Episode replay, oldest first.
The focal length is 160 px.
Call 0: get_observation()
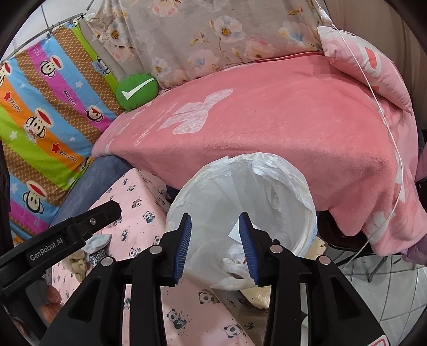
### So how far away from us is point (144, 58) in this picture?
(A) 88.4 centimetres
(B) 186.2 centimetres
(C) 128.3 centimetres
(A) 88.4 centimetres

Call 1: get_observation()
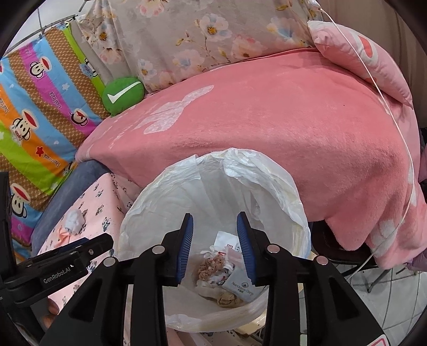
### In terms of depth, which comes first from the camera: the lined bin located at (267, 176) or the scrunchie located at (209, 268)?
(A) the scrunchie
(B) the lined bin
(B) the lined bin

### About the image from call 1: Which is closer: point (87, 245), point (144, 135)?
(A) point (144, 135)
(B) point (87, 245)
(B) point (87, 245)

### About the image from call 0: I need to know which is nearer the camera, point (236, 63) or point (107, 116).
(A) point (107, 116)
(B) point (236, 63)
(B) point (236, 63)

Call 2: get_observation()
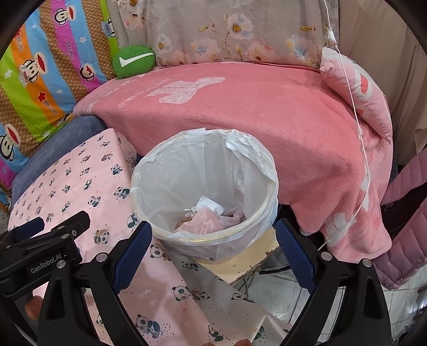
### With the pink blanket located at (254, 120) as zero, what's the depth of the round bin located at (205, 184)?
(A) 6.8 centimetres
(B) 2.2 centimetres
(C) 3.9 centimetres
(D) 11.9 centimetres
(D) 11.9 centimetres

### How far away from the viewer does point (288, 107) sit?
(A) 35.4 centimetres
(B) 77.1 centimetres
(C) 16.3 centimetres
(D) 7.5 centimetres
(A) 35.4 centimetres

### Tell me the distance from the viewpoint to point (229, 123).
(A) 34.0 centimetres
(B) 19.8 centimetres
(A) 34.0 centimetres

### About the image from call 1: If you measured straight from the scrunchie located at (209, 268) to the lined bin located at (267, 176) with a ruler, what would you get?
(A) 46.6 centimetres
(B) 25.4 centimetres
(B) 25.4 centimetres

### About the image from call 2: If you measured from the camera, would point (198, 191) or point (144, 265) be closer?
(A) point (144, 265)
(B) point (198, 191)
(A) point (144, 265)

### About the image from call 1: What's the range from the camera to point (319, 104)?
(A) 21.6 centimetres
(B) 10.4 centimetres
(A) 21.6 centimetres

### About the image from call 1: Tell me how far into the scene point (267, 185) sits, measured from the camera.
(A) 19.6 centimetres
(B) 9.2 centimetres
(A) 19.6 centimetres

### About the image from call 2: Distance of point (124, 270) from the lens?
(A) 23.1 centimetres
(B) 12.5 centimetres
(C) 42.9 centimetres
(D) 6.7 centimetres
(D) 6.7 centimetres

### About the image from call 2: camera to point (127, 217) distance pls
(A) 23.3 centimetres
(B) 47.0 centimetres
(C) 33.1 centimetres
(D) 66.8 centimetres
(A) 23.3 centimetres

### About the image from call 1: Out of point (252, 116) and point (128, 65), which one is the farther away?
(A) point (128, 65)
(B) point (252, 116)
(A) point (128, 65)

